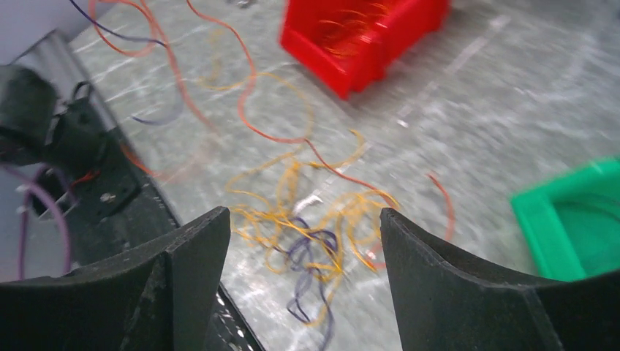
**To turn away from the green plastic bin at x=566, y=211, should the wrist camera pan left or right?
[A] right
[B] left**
[B] left

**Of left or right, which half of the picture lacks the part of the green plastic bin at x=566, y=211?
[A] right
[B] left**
[B] left

